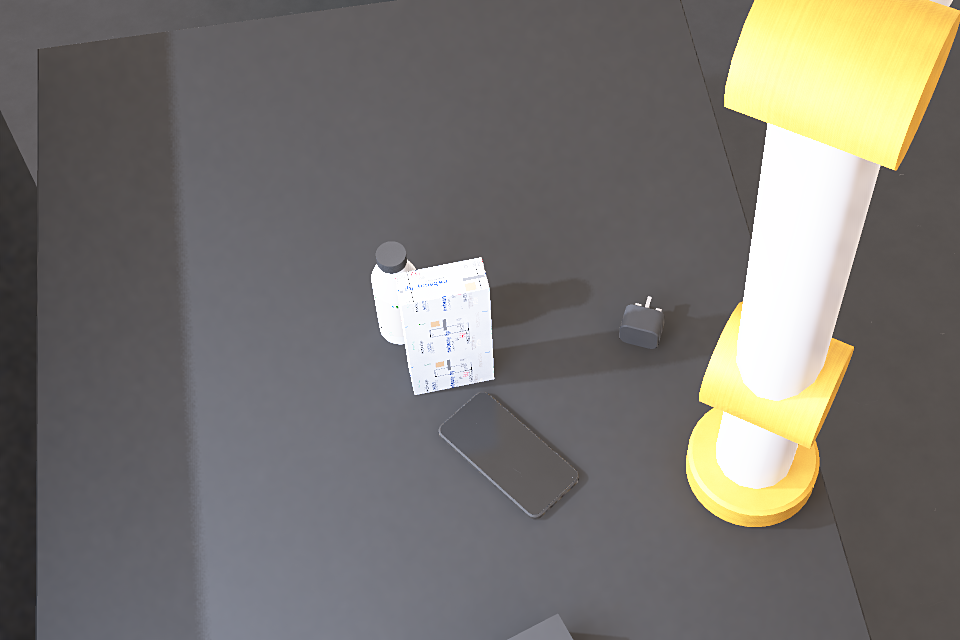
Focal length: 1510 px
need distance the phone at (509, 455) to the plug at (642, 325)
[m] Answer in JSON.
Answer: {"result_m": 0.19}
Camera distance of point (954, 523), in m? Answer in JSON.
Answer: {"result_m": 2.30}
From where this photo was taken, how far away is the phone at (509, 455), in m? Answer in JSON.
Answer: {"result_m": 1.51}
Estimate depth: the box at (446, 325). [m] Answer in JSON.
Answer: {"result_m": 1.45}
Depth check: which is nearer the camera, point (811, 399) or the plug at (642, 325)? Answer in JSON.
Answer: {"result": "point (811, 399)"}
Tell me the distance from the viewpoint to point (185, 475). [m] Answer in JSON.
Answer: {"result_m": 1.52}
